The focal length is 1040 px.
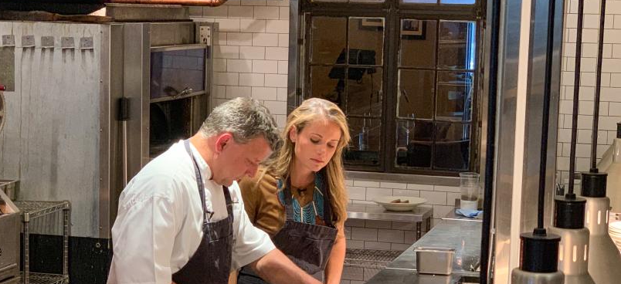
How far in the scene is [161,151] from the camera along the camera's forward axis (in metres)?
6.31

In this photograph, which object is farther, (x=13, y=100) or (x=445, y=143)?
(x=445, y=143)

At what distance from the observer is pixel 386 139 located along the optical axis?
24.3 feet

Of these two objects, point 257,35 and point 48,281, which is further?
point 257,35

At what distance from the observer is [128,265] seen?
3299mm

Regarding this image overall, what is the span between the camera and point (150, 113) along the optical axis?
6.16 metres

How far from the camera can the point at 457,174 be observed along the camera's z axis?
7.34m

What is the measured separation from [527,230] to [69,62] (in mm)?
3897

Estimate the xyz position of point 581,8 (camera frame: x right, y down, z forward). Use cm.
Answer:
(30, -15, 117)

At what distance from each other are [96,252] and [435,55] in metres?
2.83

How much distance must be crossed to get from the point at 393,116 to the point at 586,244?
5988 mm

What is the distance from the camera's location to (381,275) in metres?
4.67

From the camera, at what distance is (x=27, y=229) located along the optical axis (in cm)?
528

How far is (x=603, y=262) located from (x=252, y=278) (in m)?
2.61

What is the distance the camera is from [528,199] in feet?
7.71

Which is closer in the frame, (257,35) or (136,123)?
(136,123)

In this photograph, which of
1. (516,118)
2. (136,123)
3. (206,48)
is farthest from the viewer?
(206,48)

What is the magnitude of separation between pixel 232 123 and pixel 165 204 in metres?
0.38

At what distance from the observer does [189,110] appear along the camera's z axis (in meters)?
6.87

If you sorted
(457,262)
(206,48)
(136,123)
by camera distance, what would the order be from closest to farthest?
(457,262)
(136,123)
(206,48)

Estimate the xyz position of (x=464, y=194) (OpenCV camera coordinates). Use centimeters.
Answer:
(97, 33, 656)

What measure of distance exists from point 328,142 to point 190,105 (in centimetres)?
290

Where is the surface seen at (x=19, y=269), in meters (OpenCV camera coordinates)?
(-1.54, 0.68, 5.44)
